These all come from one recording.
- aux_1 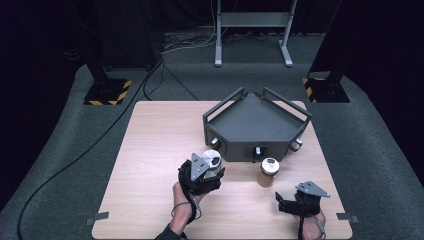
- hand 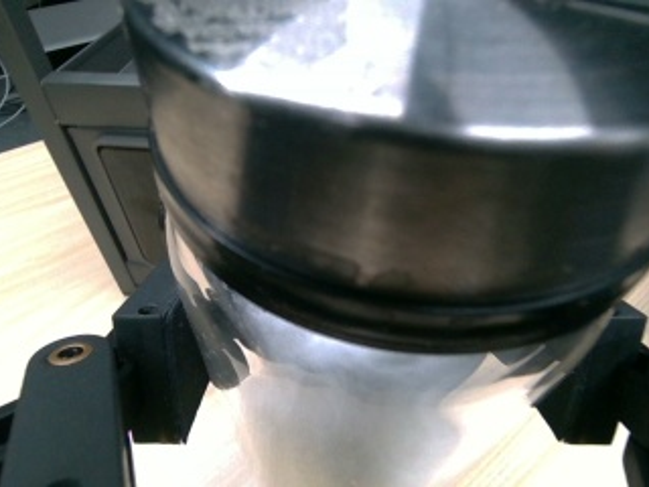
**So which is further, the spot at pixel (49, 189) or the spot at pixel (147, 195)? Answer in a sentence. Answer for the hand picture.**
The spot at pixel (49, 189) is more distant.

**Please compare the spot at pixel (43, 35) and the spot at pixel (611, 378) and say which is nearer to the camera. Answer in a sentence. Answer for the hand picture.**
The spot at pixel (611, 378) is nearer.

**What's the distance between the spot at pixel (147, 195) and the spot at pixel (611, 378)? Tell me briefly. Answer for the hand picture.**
~195 mm

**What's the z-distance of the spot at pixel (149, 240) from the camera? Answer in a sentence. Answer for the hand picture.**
I'd say 231 mm.

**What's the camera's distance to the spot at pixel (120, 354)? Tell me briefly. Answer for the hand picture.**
Maybe 75 mm.

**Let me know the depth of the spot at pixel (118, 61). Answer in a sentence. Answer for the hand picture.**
It's 221 mm away.

